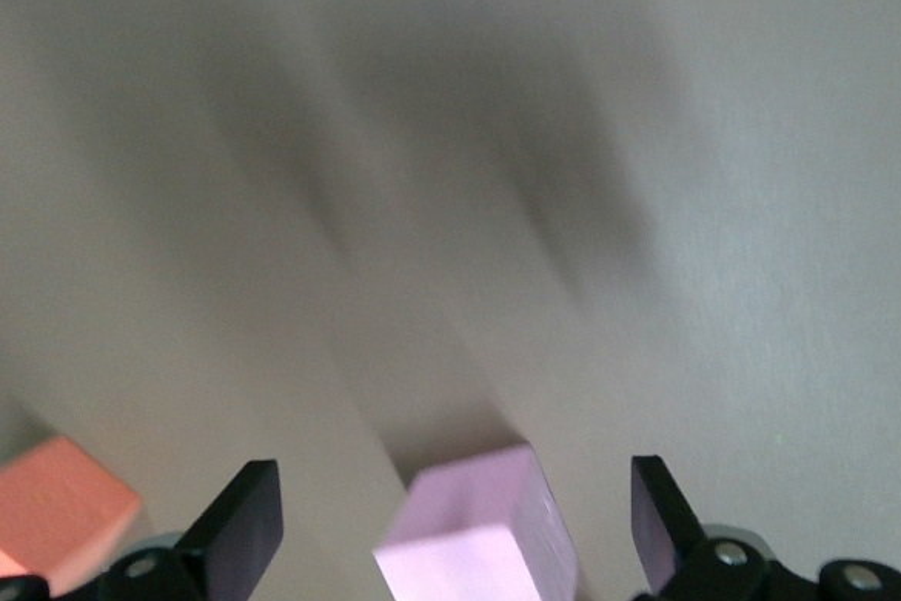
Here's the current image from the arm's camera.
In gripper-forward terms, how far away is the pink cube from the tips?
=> Around 58 mm.
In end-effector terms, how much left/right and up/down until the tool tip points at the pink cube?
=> Right: 5 mm and down: 59 mm.
